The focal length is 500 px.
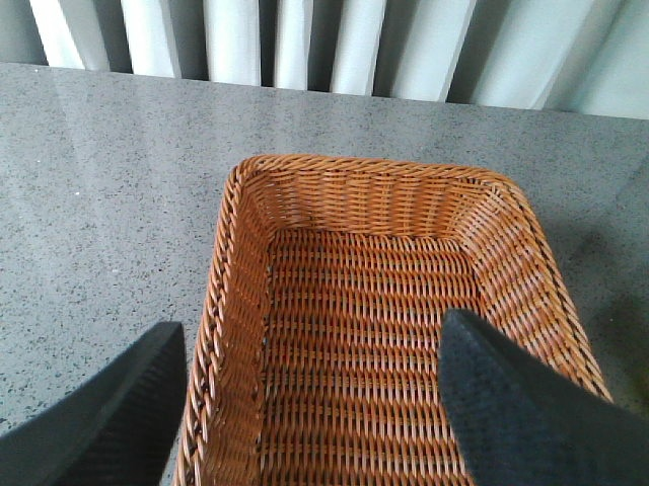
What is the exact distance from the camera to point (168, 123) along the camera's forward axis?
1.758 ft

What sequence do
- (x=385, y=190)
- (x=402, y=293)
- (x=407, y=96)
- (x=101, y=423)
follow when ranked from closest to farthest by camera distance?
(x=101, y=423)
(x=402, y=293)
(x=385, y=190)
(x=407, y=96)

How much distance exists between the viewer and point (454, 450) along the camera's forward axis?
0.32 m

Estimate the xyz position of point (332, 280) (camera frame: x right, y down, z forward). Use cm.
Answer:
(0.6, 4.9, 40.0)

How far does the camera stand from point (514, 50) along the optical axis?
0.58 meters

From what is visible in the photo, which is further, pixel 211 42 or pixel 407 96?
pixel 407 96

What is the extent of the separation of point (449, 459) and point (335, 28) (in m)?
0.47

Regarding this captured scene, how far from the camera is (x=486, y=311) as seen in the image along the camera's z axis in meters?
0.39

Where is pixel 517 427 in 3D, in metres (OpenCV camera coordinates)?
(0.030, 0.033, 0.079)

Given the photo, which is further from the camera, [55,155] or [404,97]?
[404,97]

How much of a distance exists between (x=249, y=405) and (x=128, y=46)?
0.47m

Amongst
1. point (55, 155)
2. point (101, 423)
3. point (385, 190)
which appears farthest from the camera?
point (55, 155)

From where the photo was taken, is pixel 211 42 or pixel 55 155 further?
pixel 211 42

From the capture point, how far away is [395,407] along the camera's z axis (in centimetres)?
33.3

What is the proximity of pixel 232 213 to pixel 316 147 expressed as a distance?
0.19 meters

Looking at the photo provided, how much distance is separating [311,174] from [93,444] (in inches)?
13.81

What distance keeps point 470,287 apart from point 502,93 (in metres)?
0.32

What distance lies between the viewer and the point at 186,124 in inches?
21.17

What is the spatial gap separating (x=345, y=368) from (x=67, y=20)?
1.532 feet

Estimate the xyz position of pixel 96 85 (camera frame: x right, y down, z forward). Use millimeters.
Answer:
(-258, -153, 567)

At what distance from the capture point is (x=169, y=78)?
594 mm

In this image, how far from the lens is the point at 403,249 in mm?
428

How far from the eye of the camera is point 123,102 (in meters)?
0.55
